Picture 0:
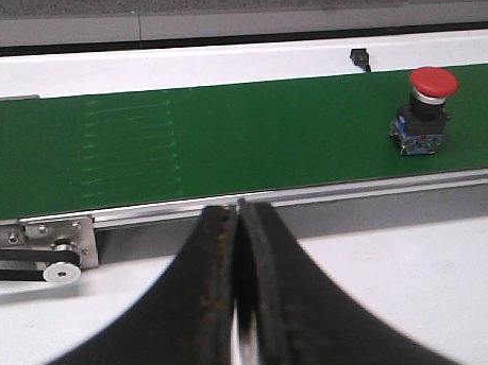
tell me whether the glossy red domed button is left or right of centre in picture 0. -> right
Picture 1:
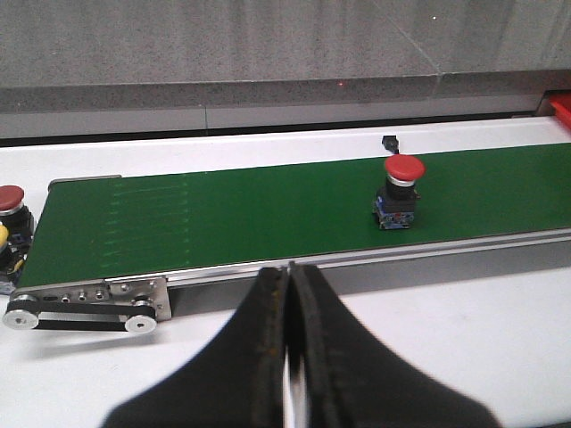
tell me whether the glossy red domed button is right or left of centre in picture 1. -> right
